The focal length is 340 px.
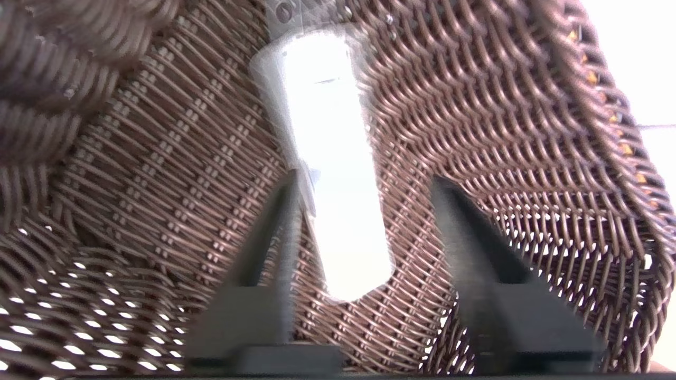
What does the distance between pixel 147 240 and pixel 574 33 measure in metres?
0.18

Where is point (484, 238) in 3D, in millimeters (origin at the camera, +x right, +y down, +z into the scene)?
(45, 14, 104)

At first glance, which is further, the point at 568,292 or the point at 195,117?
the point at 568,292

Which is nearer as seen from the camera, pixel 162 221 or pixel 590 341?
pixel 590 341

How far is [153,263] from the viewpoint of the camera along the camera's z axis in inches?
5.62

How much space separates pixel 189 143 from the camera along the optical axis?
0.15 m

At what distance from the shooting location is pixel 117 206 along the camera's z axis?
0.14 m

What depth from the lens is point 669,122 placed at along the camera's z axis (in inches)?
5.46

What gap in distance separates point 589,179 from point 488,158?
0.05 metres

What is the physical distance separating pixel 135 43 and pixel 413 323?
0.706 ft

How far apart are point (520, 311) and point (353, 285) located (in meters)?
0.11

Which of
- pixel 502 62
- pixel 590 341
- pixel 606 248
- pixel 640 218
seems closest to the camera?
pixel 590 341

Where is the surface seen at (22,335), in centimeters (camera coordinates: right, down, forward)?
(-7.7, 3.5, 8.3)

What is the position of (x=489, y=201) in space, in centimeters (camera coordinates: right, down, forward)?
(9.8, 0.6, 21.9)

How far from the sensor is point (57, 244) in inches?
4.52

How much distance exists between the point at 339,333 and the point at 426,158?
0.12 m

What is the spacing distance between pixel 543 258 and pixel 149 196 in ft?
0.76

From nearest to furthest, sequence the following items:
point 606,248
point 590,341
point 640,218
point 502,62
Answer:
point 590,341
point 502,62
point 640,218
point 606,248

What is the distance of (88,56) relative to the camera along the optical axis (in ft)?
0.38

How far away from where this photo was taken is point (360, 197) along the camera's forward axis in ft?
0.55

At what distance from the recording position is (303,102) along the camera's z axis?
5.77 inches

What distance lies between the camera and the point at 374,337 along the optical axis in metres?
0.21

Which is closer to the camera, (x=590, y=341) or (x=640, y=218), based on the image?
(x=590, y=341)
